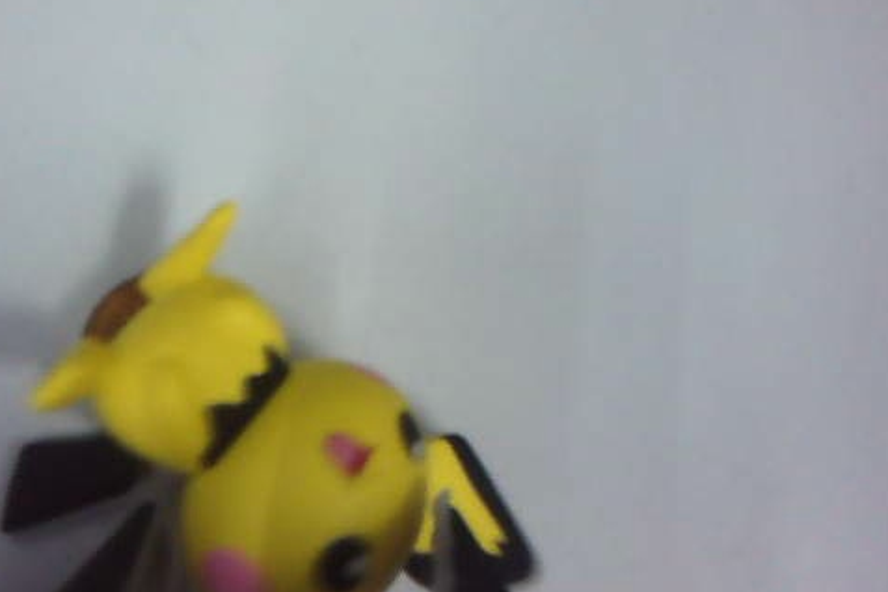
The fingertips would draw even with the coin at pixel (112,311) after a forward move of 17 mm.
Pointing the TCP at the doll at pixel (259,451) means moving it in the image up.
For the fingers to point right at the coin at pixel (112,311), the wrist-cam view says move up.
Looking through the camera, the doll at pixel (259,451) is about 89 mm away.
